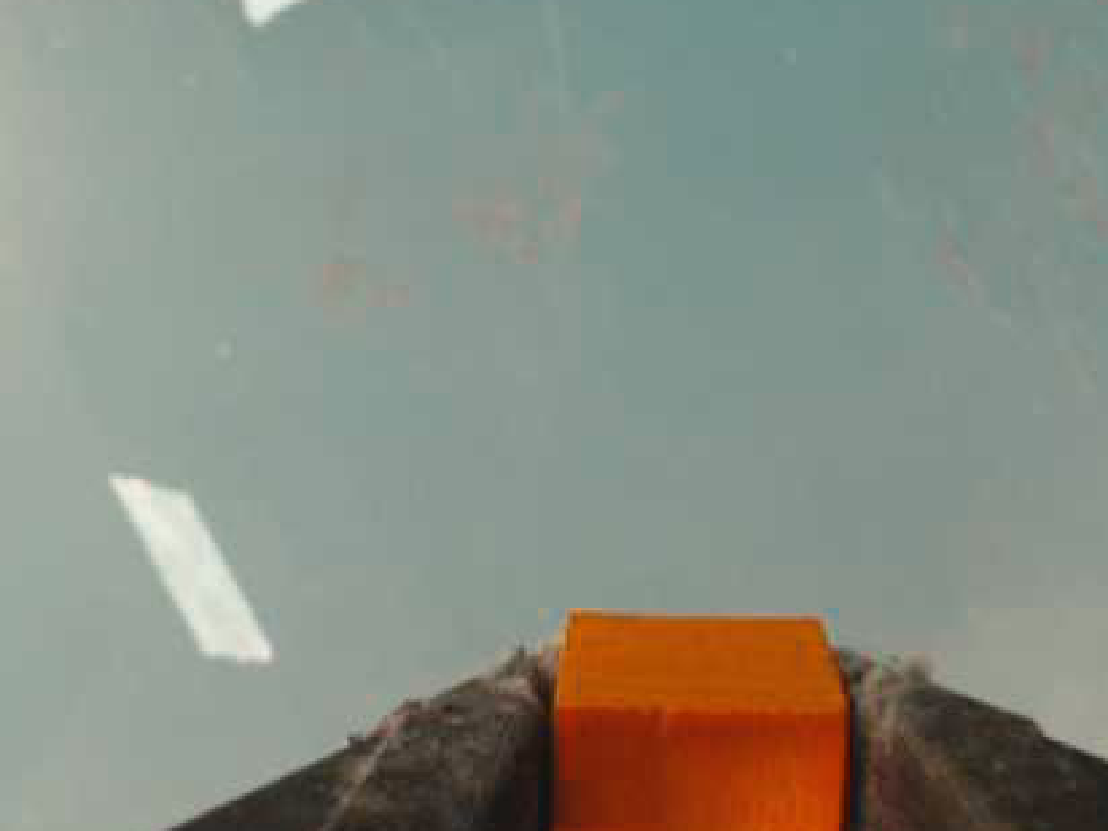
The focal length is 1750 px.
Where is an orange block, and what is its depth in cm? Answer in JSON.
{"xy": [695, 794], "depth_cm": 12.5}
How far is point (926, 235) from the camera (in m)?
0.259
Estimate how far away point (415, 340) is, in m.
0.265
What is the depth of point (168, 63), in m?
0.251
